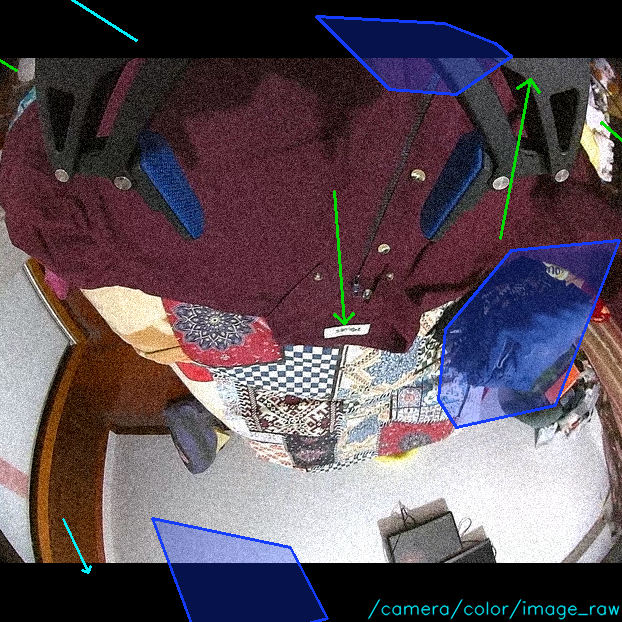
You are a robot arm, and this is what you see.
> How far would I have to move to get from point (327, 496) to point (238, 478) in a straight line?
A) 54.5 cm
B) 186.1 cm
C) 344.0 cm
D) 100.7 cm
A) 54.5 cm
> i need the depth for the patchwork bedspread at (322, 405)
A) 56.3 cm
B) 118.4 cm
A) 56.3 cm
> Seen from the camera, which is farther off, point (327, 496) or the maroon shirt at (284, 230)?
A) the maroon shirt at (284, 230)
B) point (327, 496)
B) point (327, 496)
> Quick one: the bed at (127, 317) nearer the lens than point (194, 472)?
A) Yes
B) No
A) Yes
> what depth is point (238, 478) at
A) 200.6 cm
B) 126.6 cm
B) 126.6 cm
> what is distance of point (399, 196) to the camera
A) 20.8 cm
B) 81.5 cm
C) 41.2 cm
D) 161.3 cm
A) 20.8 cm
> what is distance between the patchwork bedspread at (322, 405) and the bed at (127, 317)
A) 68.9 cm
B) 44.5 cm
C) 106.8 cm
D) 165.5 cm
B) 44.5 cm
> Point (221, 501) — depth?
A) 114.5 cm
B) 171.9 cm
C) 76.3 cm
A) 114.5 cm
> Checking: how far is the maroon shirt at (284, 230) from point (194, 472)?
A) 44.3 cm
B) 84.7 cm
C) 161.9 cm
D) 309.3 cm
C) 161.9 cm
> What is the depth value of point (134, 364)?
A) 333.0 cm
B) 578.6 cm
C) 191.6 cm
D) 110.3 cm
D) 110.3 cm
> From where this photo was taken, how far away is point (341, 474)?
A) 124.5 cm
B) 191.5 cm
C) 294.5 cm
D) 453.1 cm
A) 124.5 cm
